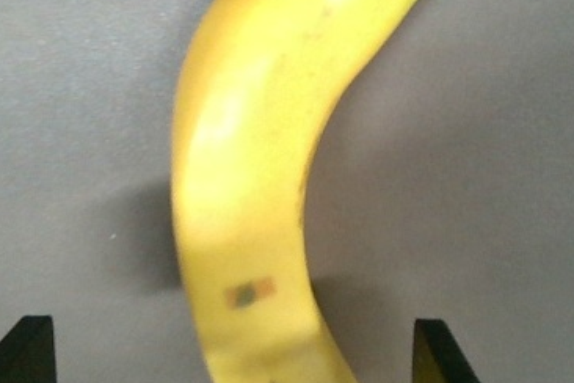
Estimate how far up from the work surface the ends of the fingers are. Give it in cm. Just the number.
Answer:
2.5
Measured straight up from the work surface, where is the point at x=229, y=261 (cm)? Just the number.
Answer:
4.2
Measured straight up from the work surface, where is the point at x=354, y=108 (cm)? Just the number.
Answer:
0.0
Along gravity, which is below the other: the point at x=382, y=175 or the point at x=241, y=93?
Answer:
point at x=382, y=175
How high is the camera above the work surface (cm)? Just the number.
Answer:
16.8
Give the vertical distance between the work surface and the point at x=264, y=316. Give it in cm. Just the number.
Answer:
4.0
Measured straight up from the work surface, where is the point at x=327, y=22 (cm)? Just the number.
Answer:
3.4
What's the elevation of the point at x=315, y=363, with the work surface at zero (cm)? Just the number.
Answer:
3.6
